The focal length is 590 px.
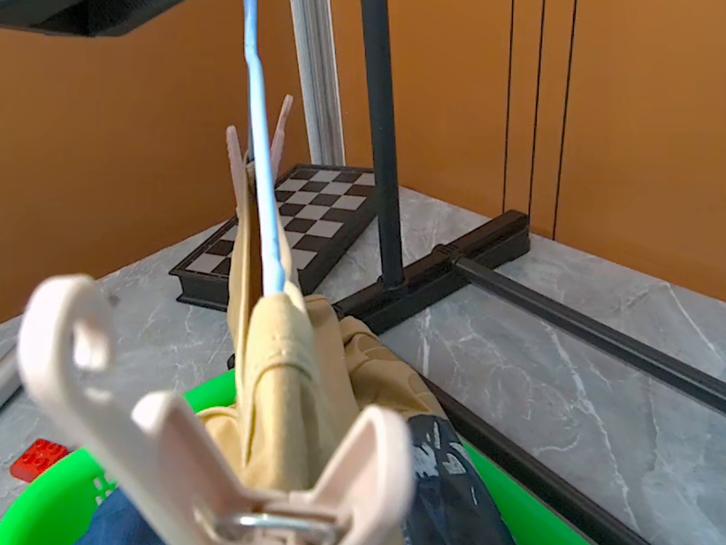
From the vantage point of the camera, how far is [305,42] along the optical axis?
3.026 ft

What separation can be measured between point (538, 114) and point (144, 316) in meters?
0.504

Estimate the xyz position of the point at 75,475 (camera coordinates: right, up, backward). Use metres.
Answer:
(-0.191, -0.125, -0.362)

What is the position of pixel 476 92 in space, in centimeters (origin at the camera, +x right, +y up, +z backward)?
(12.9, 20.2, -76.3)

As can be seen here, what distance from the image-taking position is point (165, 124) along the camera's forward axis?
809mm

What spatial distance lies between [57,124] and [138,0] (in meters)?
0.612

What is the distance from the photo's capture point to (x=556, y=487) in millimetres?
411

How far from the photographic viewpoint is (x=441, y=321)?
624mm

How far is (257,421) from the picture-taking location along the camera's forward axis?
105mm

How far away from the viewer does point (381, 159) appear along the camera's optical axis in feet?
1.821

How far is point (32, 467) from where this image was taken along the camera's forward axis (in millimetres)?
471

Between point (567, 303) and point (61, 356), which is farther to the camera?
point (567, 303)

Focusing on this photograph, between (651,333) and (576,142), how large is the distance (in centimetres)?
21.2

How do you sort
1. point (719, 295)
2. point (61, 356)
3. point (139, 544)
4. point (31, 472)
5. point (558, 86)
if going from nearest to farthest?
point (61, 356) < point (139, 544) < point (31, 472) < point (719, 295) < point (558, 86)

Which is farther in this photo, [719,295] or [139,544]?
[719,295]

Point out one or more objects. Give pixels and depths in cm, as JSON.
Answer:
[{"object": "pink clothespin", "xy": [260, 516], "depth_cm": 8.1}]

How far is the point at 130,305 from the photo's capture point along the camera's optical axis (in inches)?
27.78

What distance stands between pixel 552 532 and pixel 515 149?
0.519 meters
